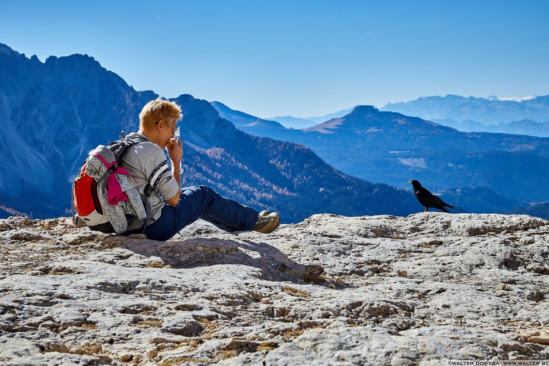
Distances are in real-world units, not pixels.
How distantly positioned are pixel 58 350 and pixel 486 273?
6373 millimetres

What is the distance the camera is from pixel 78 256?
746cm

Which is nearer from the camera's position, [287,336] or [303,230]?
[287,336]

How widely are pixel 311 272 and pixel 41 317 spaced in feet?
13.6

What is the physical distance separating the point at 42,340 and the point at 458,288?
5.36 m

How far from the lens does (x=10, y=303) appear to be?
481 cm

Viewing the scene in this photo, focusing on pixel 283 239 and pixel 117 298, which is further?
pixel 283 239

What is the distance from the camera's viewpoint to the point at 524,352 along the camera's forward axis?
433cm

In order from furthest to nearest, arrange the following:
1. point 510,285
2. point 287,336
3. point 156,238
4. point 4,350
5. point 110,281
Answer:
point 156,238 → point 510,285 → point 110,281 → point 287,336 → point 4,350

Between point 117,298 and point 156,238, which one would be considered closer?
point 117,298

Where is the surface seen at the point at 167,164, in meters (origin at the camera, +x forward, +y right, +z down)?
(7.80, -1.82, -0.31)

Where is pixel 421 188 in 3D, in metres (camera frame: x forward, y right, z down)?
(13.48, 4.32, 0.15)

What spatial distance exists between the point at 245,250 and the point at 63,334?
420cm

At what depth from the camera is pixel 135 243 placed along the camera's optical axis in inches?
317

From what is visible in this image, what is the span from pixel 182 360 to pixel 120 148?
443cm

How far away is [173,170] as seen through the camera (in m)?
8.68

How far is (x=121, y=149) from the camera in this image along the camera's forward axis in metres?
7.54

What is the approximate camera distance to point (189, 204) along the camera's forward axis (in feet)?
27.9

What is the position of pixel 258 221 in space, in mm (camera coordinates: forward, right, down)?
(10180, -360, 847)

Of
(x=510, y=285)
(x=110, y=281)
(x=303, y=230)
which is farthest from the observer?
(x=303, y=230)

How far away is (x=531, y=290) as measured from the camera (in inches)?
265

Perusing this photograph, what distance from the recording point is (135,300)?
5336 millimetres

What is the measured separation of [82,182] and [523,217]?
8.97 metres
